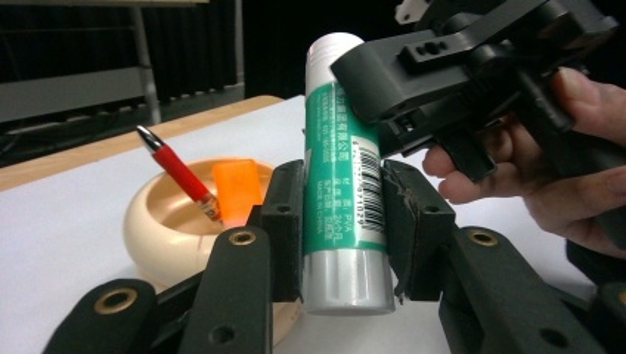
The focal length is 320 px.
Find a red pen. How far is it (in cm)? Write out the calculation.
Location: (177, 171)
Edge pixels: (137, 126), (219, 215)
Apparent size = sqrt((219 - 137)^2 + (215 - 126)^2) = 121 px
True size ≈ 7.1 cm
Distance = focal length * true size / apparent size = 320 * 7.1 / 121 = 18.8 cm
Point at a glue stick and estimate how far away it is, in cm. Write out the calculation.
Location: (343, 199)
Edge pixels: (306, 178), (379, 171)
Apparent size = sqrt((379 - 306)^2 + (178 - 171)^2) = 73 px
True size ≈ 2.0 cm
Distance = focal length * true size / apparent size = 320 * 2.0 / 73 = 8.8 cm
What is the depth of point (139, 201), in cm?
17.0
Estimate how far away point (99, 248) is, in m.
0.27
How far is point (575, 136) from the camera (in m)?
0.15
